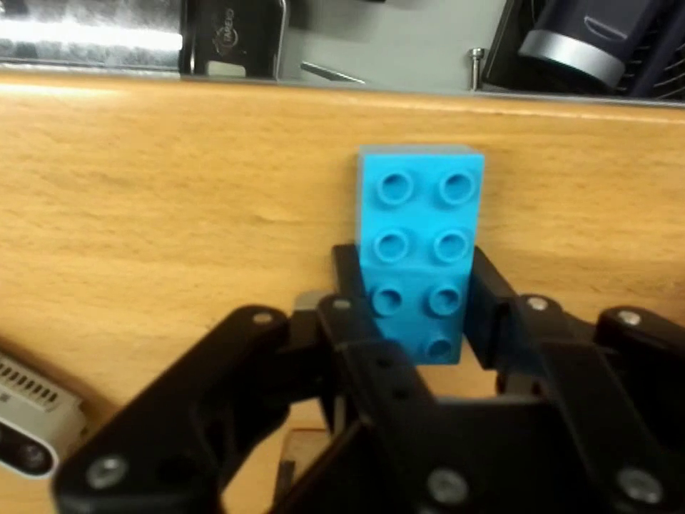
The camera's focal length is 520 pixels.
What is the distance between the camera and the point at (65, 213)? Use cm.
16.8cm

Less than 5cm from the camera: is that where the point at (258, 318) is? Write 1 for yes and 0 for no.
0

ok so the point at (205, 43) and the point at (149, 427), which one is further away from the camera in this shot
the point at (205, 43)

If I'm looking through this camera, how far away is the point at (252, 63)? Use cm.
29.7cm

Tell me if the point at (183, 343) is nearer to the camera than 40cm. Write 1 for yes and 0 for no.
1

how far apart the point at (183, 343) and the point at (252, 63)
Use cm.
18.1cm

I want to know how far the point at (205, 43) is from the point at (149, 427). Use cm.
26.1cm

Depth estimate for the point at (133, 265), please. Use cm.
17.4cm

